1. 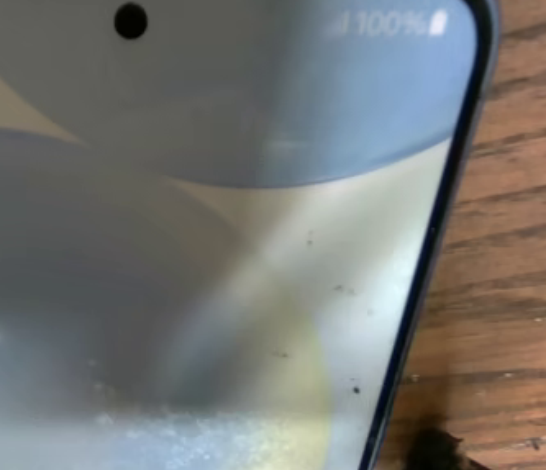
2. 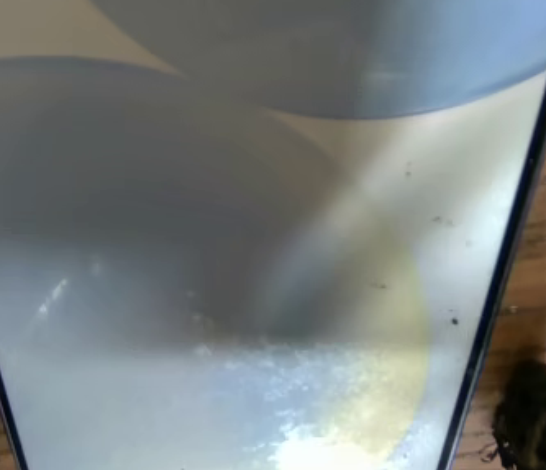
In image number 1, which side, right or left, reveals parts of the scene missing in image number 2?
Right.

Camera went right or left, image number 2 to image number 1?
Right.

